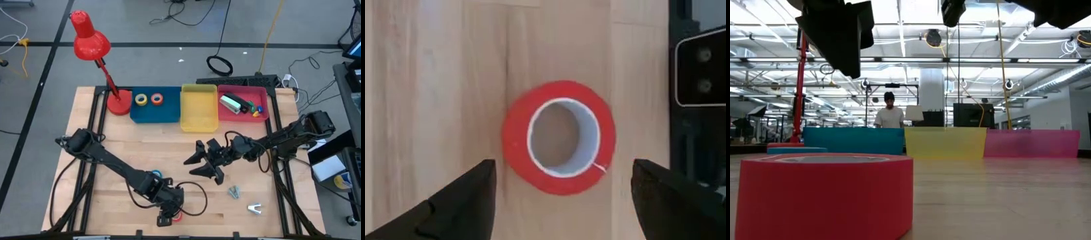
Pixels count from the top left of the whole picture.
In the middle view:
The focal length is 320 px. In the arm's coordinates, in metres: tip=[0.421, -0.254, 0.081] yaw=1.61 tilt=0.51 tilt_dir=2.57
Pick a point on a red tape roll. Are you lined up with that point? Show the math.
Red tape roll: pixel (558, 139)
Spot straight below the gripper: (519, 157)
Gap right in the image ≈ 0.030 m
Gap up in the image ≈ 0.009 m
Image right, in the arm's axes = (cos(yaw), sin(yaw)) = (cos(1.61), sin(1.61)) = (-0.039, 0.999)
Image up, in the arm's axes = (-sin(yaw), cos(yaw)) = (-0.999, -0.039)
Move = gap right × image right + gap up × image up = 0.030 × (-0.039, 0.999) + 0.009 × (-0.999, -0.039) = (-0.010, 0.030) m
Goal = tip + move = (0.421, -0.254) + (-0.010, 0.030) = (0.411, -0.224) m
Length of the move = √((-0.010)² + 0.030²) = 0.032 m
Lined up (within 0.02 m)? 0.032 ≥ 0.02, so no
